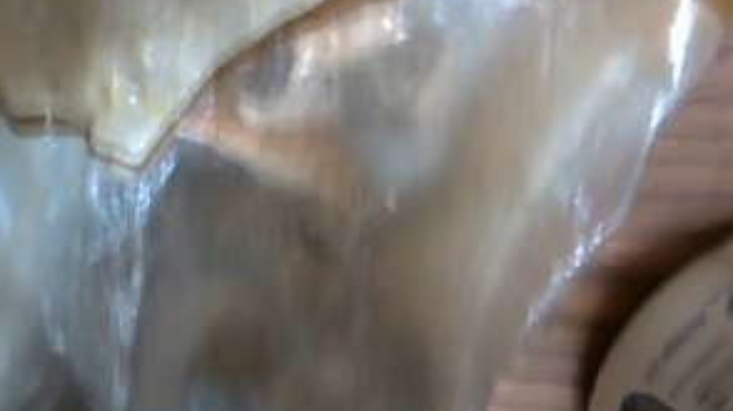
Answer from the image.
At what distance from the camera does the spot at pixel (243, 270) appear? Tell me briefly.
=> It's roughly 10.1 cm from the lens.
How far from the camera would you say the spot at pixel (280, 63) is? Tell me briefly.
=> Maybe 9.3 cm.
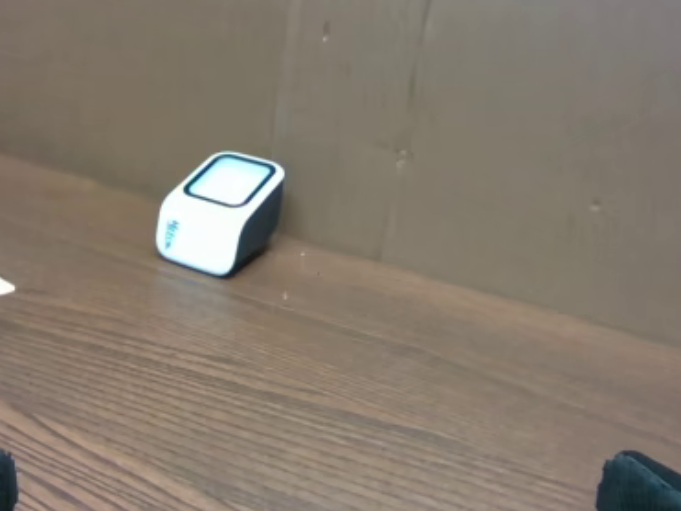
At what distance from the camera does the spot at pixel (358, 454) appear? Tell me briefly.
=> It's roughly 37.9 cm from the lens.
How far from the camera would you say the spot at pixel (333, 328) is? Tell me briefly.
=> Maybe 52.1 cm.
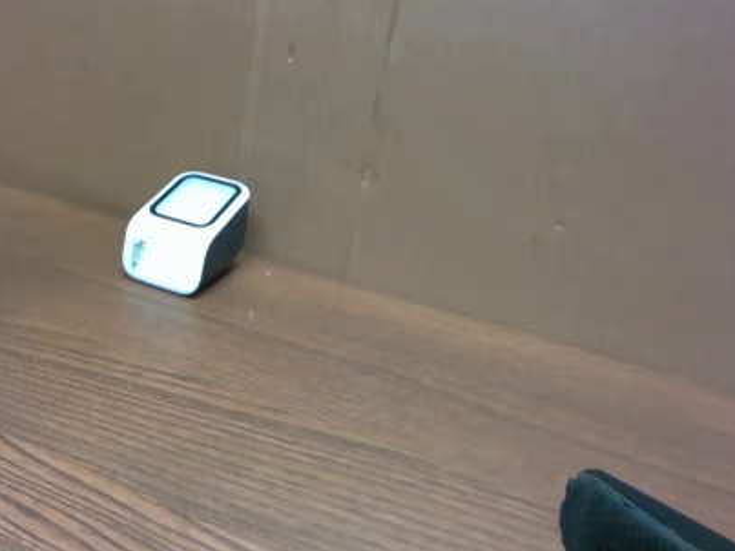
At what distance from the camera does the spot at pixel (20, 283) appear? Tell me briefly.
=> It's roughly 51.4 cm from the lens.
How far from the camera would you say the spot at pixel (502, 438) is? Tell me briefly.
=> Maybe 45.6 cm.
